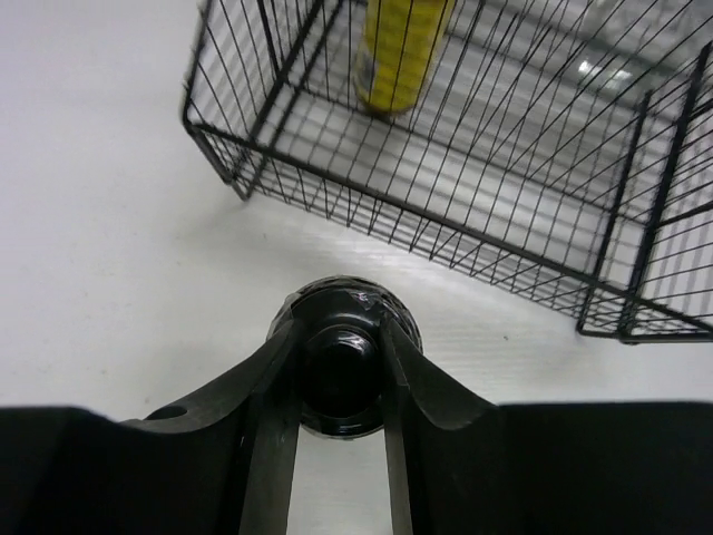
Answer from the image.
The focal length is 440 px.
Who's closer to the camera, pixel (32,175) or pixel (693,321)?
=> Pixel (693,321)
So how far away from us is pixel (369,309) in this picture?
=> About 13.7 centimetres
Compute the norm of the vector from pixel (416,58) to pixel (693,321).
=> About 17.8 centimetres
